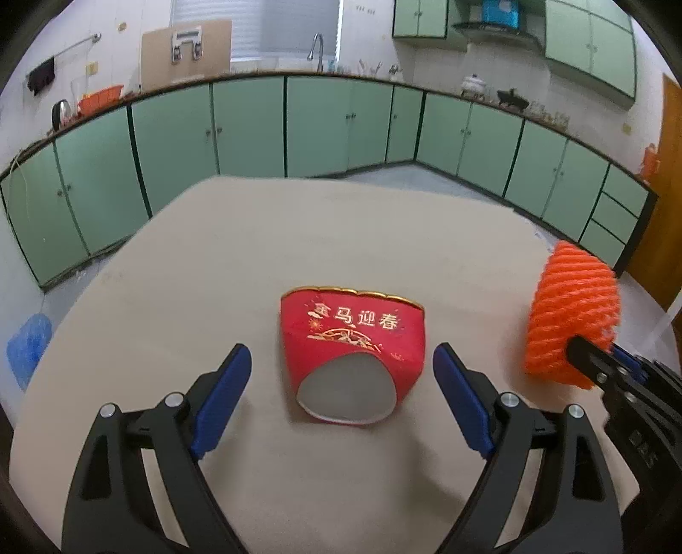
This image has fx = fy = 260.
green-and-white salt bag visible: No.
closer to viewer the table at (x=179, y=273) vs the spot at (x=438, y=169): table at (x=179, y=273)
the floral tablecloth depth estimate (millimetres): No floral tablecloth visible.
red paper cup (x, y): (x=354, y=354)
